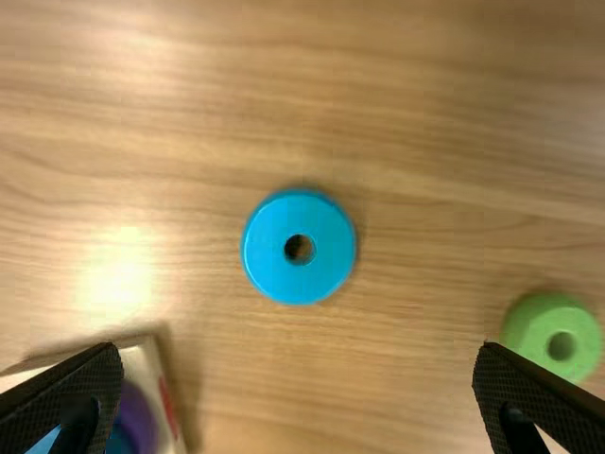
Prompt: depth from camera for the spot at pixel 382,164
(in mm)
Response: 207

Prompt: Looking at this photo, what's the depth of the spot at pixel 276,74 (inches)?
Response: 7.8

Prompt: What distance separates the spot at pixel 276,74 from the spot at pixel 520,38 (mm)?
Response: 137

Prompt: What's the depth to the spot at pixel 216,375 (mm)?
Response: 217

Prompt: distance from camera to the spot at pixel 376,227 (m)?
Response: 0.211

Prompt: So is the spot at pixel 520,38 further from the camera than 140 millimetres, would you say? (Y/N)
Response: Y

